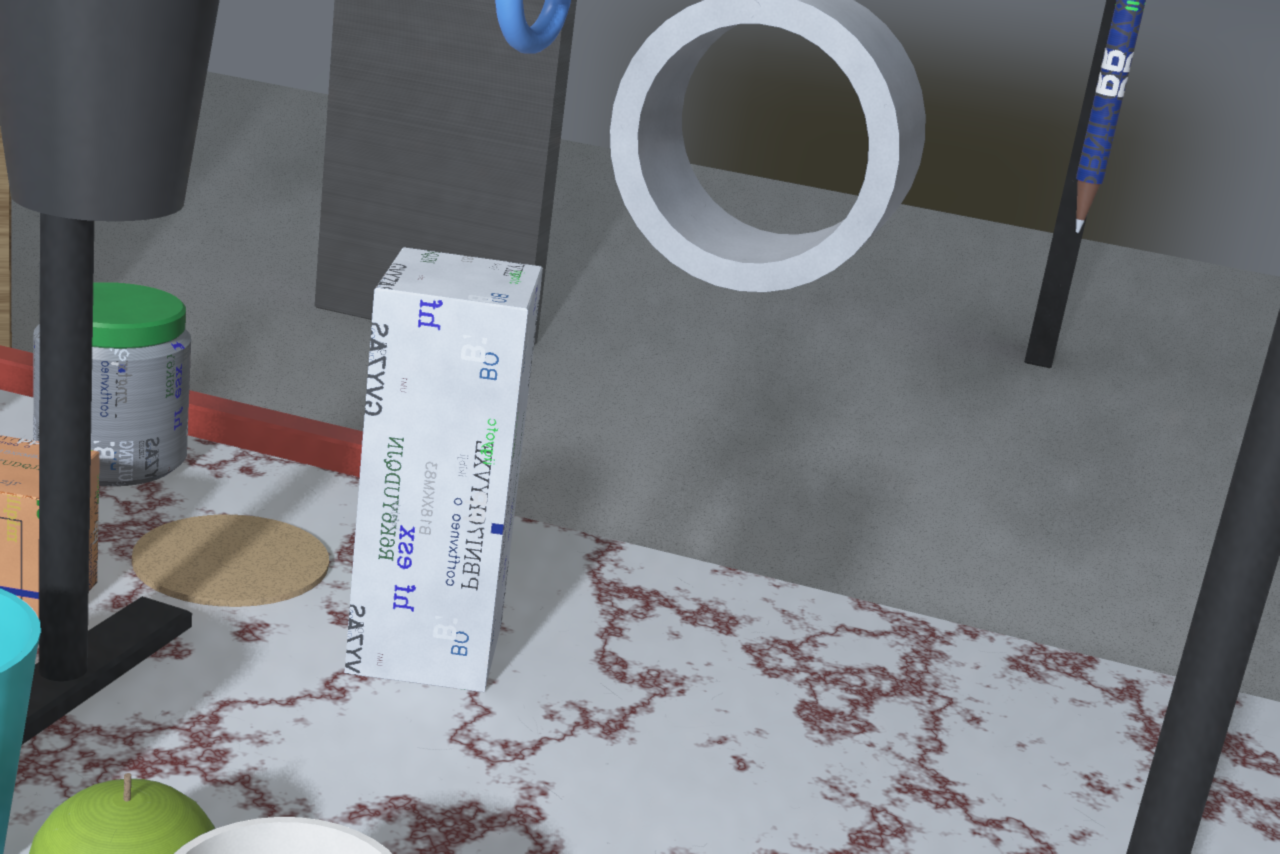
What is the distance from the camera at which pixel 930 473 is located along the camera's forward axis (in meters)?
2.961

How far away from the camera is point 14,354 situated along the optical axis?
7.029ft

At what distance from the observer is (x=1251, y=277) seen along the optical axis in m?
4.730

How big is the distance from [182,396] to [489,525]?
29.2cm

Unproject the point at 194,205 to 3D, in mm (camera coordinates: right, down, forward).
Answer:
(-1059, -526, 3965)

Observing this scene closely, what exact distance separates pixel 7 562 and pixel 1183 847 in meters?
0.539

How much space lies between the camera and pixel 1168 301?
434.5 cm

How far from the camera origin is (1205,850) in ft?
2.524

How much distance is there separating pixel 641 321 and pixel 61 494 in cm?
287.8

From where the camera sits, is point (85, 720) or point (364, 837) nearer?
point (364, 837)

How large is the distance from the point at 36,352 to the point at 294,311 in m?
2.403

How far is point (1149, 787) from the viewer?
1.948 feet

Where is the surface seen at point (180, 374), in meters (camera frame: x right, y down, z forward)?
(-0.269, -0.031, 0.978)

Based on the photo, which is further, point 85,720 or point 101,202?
point 85,720

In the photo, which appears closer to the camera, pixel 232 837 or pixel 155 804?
pixel 232 837

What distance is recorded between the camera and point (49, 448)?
0.712 meters

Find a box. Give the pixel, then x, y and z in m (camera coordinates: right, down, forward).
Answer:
(440, 466), at (-0.092, 0.018, 0.773)

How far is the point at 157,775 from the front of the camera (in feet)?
2.348
